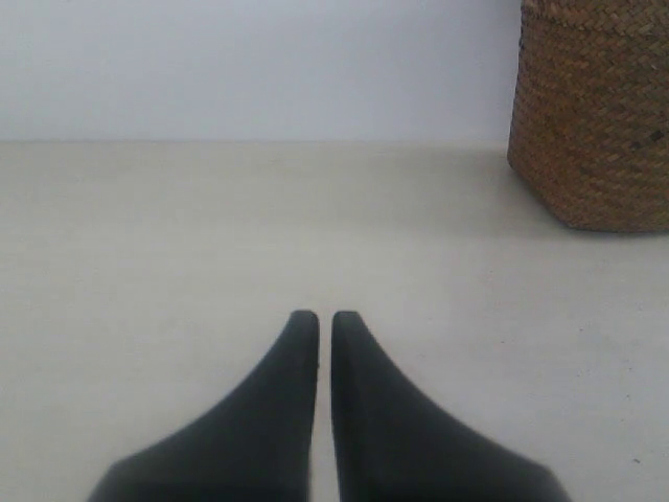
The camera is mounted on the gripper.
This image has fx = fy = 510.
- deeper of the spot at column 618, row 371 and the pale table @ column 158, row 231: The pale table @ column 158, row 231.
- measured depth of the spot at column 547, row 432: 30.9 centimetres.
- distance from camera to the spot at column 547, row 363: 35.3 centimetres.
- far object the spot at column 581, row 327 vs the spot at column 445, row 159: The spot at column 445, row 159.
